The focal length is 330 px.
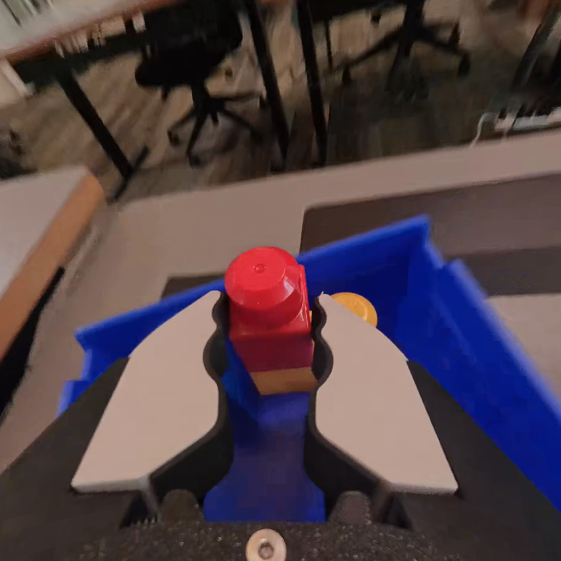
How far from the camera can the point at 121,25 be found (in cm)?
152.4

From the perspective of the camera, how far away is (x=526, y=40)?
1958mm

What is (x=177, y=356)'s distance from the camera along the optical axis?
3.51 inches

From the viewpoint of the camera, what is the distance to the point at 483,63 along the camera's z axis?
1930 millimetres

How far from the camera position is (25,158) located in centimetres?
292.5

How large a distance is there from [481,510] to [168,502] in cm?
5.5

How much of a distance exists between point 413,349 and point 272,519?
0.141 metres

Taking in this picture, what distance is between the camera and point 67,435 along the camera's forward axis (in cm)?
6.4

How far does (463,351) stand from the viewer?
0.531 ft

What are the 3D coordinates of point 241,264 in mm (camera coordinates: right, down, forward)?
(-14, -4, 118)

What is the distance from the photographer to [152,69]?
1.798 metres

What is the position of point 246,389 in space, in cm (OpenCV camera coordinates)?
(-2.6, 8.4, 24.0)

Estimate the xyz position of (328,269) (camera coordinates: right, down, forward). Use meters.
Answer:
(0.027, -0.003, 0.197)

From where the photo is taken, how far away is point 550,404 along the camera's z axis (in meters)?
0.115
